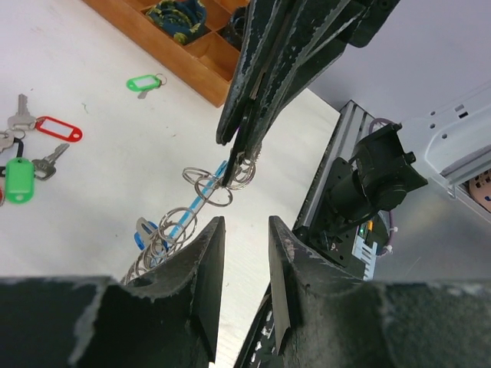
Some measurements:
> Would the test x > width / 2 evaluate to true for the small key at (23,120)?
no
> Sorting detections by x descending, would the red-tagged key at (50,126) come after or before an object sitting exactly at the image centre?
after
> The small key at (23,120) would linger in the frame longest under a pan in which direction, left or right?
left
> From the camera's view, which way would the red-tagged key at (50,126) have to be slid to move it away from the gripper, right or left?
left
